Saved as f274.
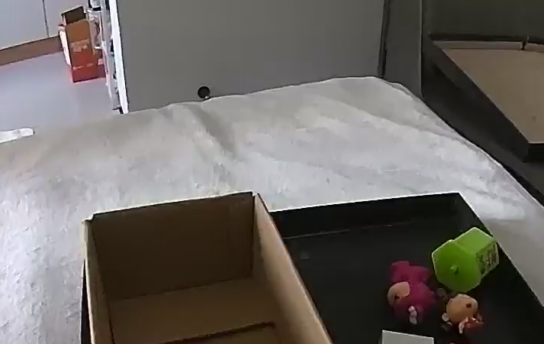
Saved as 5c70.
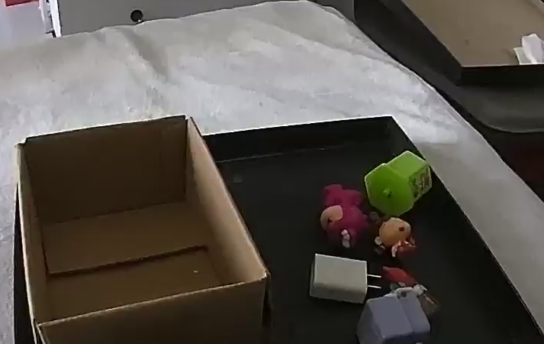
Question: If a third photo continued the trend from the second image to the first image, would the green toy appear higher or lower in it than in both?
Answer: lower

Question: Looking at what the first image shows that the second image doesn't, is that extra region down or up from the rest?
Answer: up

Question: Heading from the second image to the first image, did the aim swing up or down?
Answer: up

